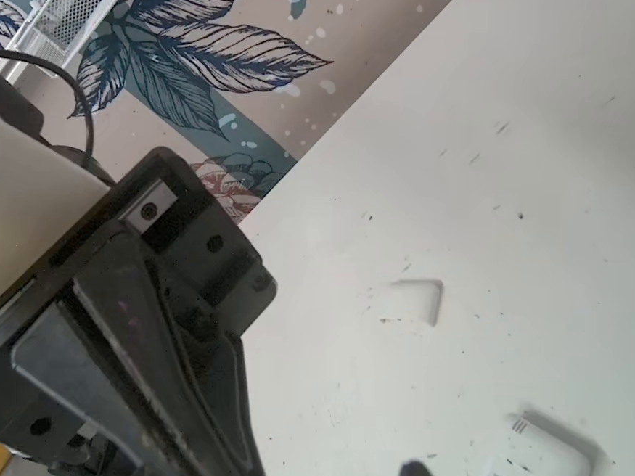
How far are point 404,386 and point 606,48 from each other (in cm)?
32.6

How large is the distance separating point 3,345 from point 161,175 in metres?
0.07

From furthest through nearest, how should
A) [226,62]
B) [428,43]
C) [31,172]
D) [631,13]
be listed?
1. [226,62]
2. [428,43]
3. [631,13]
4. [31,172]

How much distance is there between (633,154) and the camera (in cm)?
38.2

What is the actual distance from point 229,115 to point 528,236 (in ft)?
1.52

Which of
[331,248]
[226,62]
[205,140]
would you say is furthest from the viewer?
[205,140]

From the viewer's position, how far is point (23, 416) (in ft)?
0.50

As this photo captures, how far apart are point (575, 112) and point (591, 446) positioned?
0.835ft

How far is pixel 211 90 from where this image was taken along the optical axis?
2.255 ft

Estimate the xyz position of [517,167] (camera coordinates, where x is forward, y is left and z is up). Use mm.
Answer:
(447, -176, 60)

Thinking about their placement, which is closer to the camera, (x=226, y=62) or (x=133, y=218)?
(x=133, y=218)

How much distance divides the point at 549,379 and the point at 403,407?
4.53 inches

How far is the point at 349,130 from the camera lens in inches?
25.84

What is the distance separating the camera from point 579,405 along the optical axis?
331 mm

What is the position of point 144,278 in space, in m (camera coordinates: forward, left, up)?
(0.136, 0.049, -0.010)

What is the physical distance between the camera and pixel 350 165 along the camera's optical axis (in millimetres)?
618

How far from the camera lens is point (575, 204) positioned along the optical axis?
1.295 ft

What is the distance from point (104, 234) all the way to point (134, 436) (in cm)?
5.7

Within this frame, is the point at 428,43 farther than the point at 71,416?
Yes

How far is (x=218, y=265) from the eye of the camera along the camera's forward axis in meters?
0.18

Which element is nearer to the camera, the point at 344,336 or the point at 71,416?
the point at 71,416

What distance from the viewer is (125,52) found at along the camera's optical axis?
2.065 ft

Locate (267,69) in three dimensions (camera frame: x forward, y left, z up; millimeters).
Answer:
(690, 75, 229)
